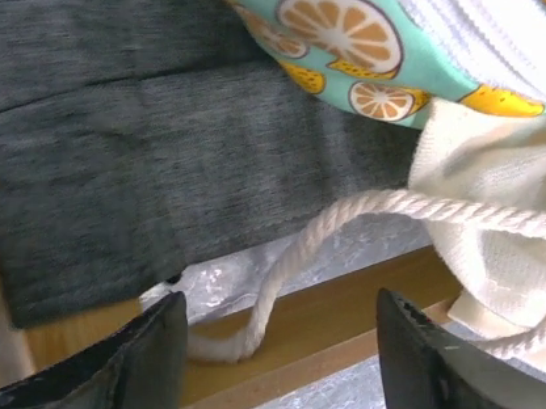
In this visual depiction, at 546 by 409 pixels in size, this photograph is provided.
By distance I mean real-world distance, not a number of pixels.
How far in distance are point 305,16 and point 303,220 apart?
3.52 inches

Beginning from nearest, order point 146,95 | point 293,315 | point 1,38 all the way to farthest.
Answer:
point 1,38
point 146,95
point 293,315

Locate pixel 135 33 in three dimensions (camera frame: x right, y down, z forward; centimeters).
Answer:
(-3.8, -4.8, 14.8)

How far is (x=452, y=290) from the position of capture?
17.8cm

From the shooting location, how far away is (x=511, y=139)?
0.134m

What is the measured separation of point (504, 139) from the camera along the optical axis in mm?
135

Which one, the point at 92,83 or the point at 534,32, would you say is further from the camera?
the point at 92,83

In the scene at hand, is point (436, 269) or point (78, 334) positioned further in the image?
point (436, 269)

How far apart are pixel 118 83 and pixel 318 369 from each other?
101 millimetres

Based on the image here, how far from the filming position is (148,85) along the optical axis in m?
0.149

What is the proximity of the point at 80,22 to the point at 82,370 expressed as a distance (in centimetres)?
9.2

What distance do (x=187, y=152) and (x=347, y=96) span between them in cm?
5.2

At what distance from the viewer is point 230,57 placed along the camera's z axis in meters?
0.162

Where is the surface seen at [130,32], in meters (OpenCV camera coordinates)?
(-0.039, -0.048, 0.146)

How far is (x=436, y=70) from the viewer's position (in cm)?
10.3

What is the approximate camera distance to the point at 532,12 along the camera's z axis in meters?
0.089

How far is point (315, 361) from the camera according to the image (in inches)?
6.02

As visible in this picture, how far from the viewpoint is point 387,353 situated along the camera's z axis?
130 millimetres

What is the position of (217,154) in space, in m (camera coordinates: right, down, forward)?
(-0.018, -0.016, 0.167)

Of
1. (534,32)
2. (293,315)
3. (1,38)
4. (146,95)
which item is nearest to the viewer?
(534,32)

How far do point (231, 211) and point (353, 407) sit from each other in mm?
175

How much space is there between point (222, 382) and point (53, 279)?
0.178ft
